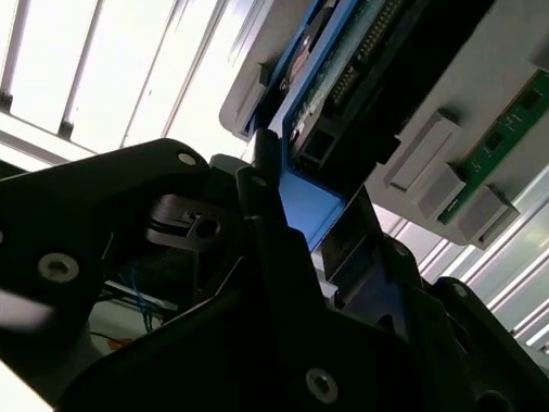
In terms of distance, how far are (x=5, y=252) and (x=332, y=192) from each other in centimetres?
8.5

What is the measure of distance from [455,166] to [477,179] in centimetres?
2.2

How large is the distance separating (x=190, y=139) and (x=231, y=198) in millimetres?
182

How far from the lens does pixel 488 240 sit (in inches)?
11.44

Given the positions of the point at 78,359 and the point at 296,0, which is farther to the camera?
the point at 296,0

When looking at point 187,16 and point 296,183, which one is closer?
point 296,183

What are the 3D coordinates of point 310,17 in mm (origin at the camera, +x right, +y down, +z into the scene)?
(19, -98, 223)

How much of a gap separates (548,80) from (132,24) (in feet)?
0.793

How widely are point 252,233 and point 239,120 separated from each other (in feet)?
0.593

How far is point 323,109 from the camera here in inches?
4.53

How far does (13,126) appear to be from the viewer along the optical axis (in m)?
0.280

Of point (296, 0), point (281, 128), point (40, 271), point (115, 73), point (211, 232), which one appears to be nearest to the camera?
point (40, 271)

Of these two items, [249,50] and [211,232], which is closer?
[211,232]

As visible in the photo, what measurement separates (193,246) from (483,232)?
0.241 m

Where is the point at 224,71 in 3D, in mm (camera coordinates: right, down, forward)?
(-31, -82, 262)

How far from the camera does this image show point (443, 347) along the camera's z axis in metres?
0.083

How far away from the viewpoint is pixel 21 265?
63mm

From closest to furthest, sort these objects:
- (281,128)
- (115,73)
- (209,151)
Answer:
(281,128) → (115,73) → (209,151)

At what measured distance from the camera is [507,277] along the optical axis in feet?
1.127

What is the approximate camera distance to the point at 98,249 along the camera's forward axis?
0.243 ft

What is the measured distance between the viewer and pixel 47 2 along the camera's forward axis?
24.2 cm

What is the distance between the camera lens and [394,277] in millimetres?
104

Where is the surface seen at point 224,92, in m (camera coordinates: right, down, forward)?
(-0.032, -0.071, 0.269)
